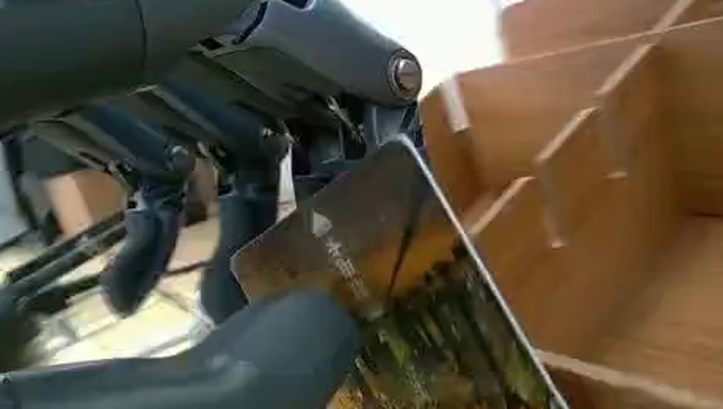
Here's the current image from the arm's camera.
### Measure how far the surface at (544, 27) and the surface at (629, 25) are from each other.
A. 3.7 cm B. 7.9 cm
A. 3.7 cm

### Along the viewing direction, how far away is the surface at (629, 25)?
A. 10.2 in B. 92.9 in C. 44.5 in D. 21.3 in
A. 10.2 in

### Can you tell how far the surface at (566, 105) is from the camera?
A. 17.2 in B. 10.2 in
B. 10.2 in

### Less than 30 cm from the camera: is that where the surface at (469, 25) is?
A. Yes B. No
B. No

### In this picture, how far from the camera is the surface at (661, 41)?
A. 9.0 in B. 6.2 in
A. 9.0 in

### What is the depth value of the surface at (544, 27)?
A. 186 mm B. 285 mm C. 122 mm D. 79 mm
B. 285 mm

